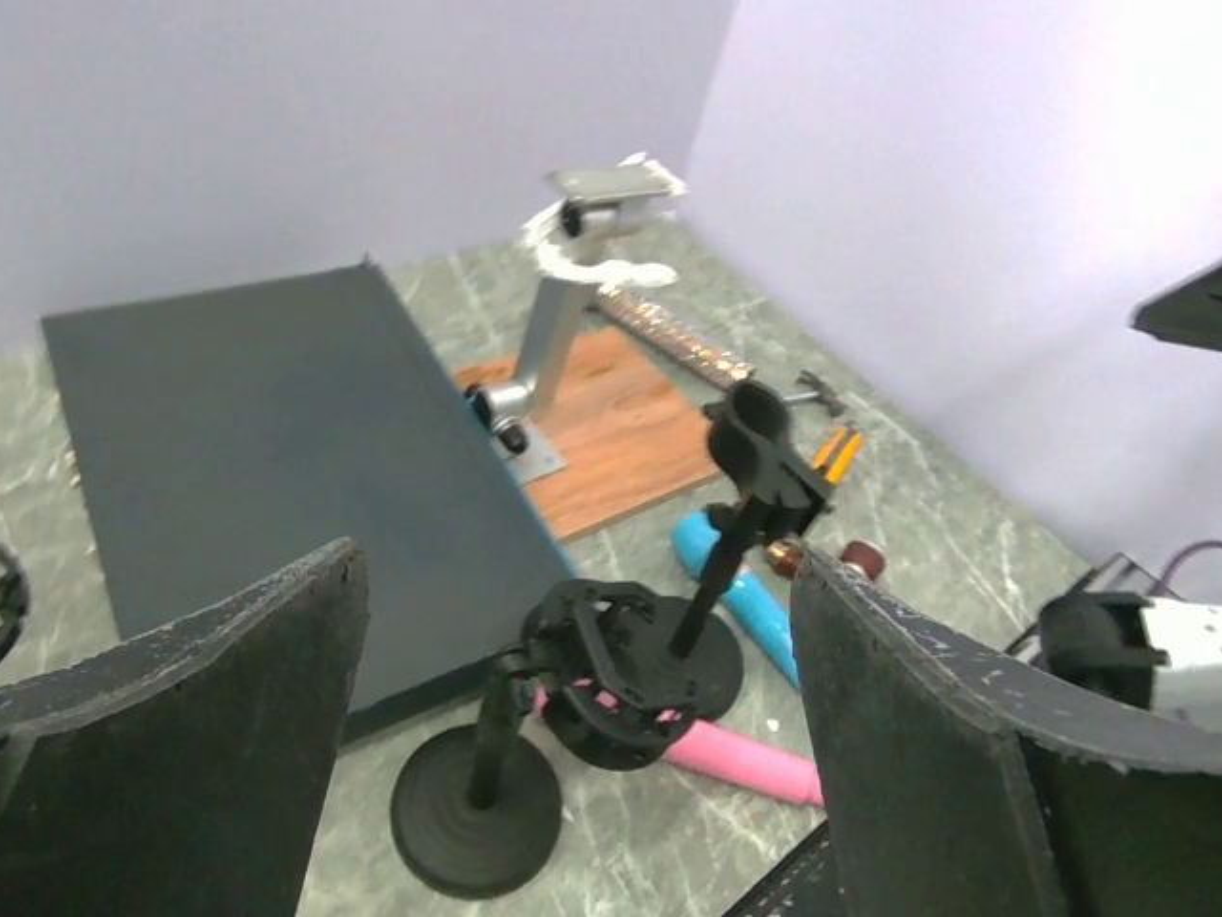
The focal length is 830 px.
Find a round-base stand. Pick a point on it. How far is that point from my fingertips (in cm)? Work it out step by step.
Where the fingertips would meet: at (578, 560), depth ≈ 14.9 cm
Round-base stand: at (476, 851), depth ≈ 50.4 cm
Ahead = object depth − fingertip depth = 50.4 − 14.9 = 35.5 cm
Right of the fingertips ≈ -7.8 cm
Down from the fingertips ≈ 22.0 cm
Total distance = √(ahead² + right² + down²) = √(35.5² + (-7.8)² + 22.0²) = 42.5 cm
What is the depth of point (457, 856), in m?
0.500
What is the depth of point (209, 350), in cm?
68.6
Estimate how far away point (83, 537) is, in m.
0.606
